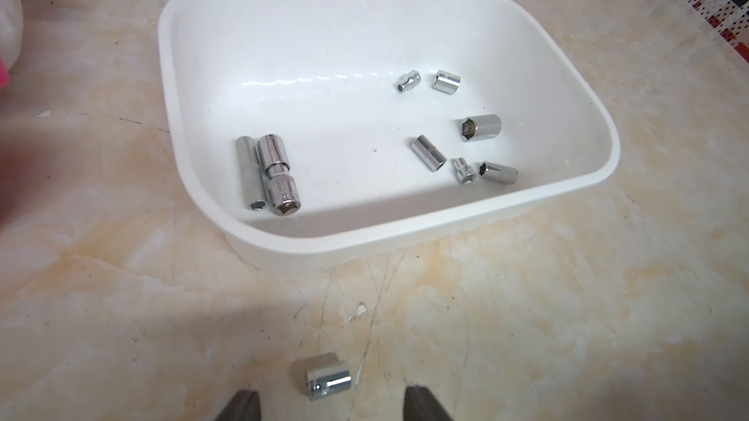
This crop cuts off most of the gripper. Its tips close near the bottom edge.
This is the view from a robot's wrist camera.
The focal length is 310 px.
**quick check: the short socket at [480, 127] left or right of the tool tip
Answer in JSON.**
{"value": "right"}

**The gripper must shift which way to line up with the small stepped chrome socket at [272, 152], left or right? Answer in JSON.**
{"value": "left"}

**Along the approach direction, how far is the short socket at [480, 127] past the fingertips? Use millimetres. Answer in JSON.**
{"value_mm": 182}

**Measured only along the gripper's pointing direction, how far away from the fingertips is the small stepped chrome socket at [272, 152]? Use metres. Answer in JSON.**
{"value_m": 0.127}

